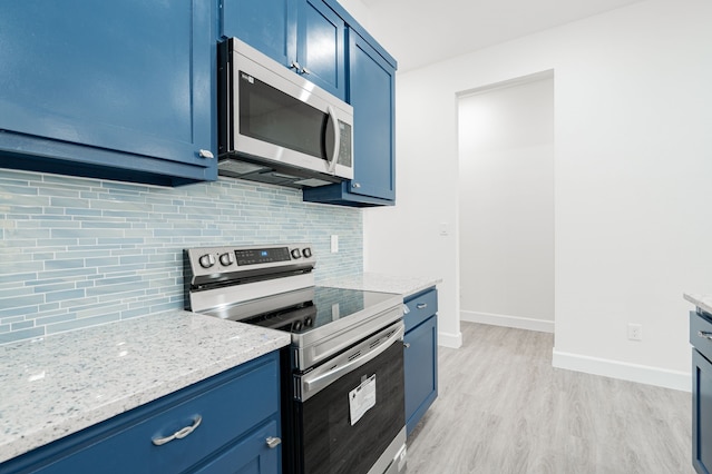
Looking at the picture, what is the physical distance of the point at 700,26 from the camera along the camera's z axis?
7.71ft

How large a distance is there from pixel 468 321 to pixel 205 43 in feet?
13.5

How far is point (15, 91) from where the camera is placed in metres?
0.72

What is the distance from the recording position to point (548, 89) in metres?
3.73

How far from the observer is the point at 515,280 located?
400 centimetres

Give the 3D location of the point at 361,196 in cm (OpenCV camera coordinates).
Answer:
(3, -24, 200)

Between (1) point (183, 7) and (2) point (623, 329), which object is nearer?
(1) point (183, 7)

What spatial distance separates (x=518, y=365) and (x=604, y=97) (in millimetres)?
2302

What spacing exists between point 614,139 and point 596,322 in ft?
4.77

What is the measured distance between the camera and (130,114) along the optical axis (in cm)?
91

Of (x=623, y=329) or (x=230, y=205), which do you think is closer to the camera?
(x=230, y=205)

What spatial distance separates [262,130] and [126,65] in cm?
45

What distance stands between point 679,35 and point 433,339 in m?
2.81

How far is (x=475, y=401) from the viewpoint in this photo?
7.53ft

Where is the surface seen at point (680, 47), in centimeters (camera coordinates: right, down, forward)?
(233, -137, 241)

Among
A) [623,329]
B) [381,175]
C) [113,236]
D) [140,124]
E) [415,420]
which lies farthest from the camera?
[623,329]

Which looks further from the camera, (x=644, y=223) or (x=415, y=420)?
(x=644, y=223)

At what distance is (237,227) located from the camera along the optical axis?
156cm

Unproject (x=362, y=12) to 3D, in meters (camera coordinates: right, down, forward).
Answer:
(0.05, -1.75, 2.61)

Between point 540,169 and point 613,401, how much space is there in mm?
2434

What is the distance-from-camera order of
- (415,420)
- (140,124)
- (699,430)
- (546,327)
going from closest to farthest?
(140,124)
(699,430)
(415,420)
(546,327)

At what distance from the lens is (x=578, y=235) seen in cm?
275

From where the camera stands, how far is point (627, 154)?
257cm
